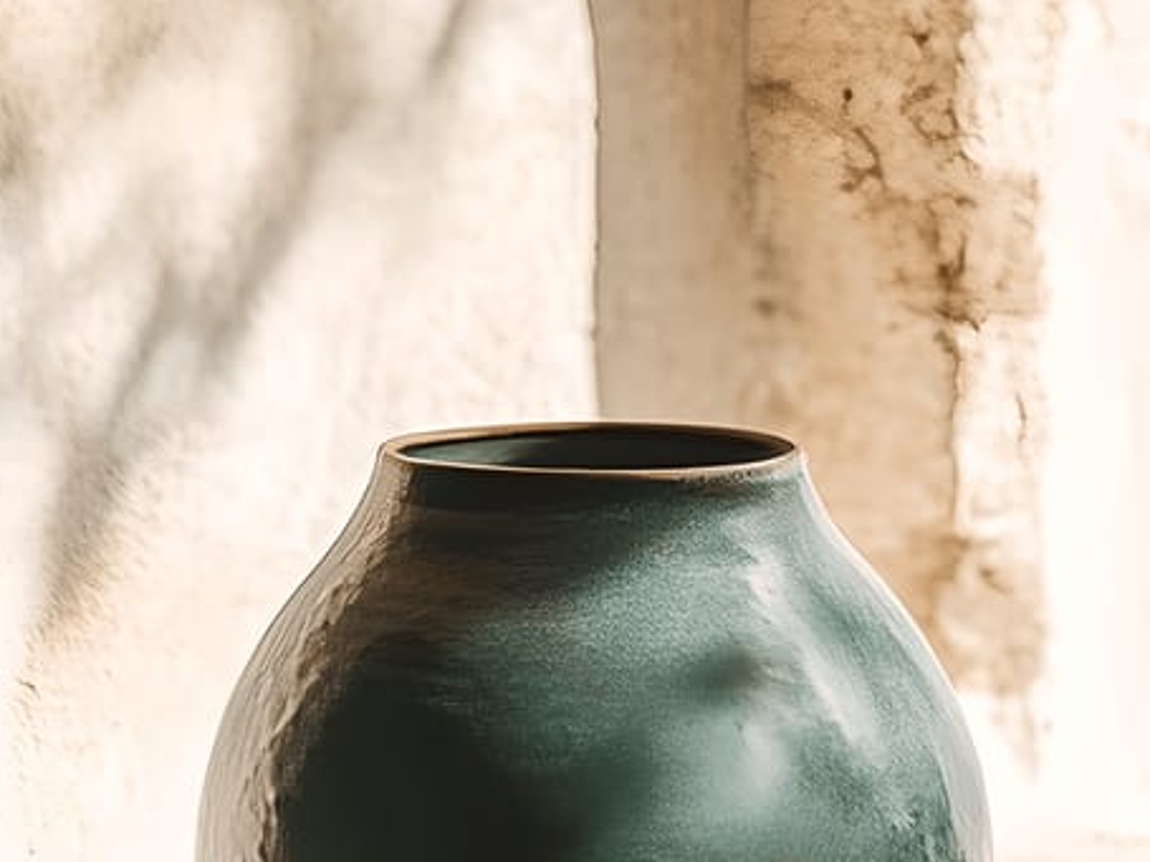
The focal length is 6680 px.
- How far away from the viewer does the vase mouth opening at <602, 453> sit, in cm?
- The vase mouth opening at <602, 453> sits 233.2 centimetres from the camera.
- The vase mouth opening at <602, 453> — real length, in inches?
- Based on the photo, the length of the vase mouth opening at <602, 453> is estimated at 5.7 inches.
